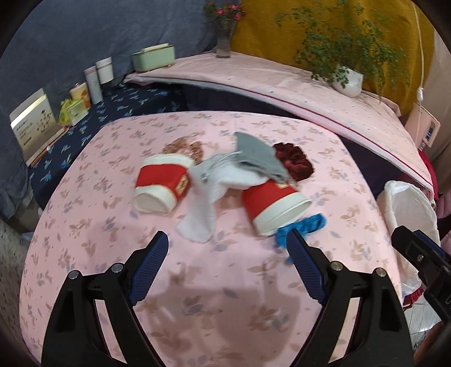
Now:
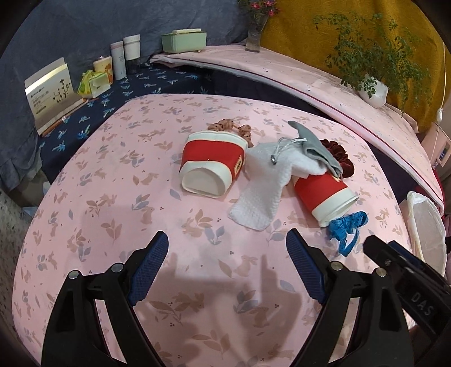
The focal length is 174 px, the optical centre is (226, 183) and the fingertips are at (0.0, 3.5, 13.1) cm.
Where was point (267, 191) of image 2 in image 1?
[204, 207]
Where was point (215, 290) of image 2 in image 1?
[165, 296]
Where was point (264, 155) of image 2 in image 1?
[199, 173]
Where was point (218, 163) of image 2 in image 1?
[160, 186]
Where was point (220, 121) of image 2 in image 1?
[175, 141]
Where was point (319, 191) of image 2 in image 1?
[260, 200]
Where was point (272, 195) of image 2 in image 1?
[206, 210]
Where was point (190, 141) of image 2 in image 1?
[142, 166]
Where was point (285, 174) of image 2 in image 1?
[214, 190]
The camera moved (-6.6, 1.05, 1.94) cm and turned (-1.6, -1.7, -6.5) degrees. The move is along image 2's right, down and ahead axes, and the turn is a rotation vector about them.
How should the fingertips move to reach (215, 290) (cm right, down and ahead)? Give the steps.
Same point in image 1: (165, 296)
Lens distortion: too large to triangulate
Depth ~ 14.3 cm
Right of the camera ~ -1.0 cm
Down from the camera ~ 10.3 cm
From the fingertips = (right, down, depth) - fingertips = (-1.0, 10.3, 14.3) - (0.0, 3.5, 13.1) = (-1.0, 6.8, 1.2) cm
Would the fingertips close on that exact spot? no
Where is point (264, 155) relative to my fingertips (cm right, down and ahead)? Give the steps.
Same point in image 1: (199, 173)
Lens distortion: small
Corrected for the turn = (199, 173) rotated by (1.6, 1.7, 6.5) degrees = (206, 165)
Parallax in x = 206 - 264 = -58 px
Pixels from centre = 206 - 226 = -20 px
Depth = (focal length * move right - pixels from centre * move ahead) / parallax = (174 * (-6.6) - (-20) * 1.94) / (-58) = (-1148.4 - (-38.8)) / (-58) = -1109.6 / (-58) = 19.1 cm
Right of the camera = (x - centre x) * depth / focal length = (264 - 226) * 19.1 / 174 = 4.2 cm
Down from the camera = (y - centre y) * depth / focal length = (155 - 183) * 19.1 / 174 = -3.1 cm
From the fingertips = (right, down, depth) - fingertips = (4.2, -3.1, 19.1) - (0.0, 3.5, 13.1) = (4.2, -6.6, 6.0) cm
Would the fingertips close on that exact spot? no
